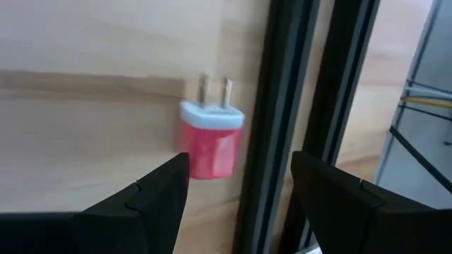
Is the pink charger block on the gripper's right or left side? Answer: Hmm, left.
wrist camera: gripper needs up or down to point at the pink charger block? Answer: Nudge it up.
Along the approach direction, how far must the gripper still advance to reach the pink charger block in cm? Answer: Approximately 0.8 centimetres.
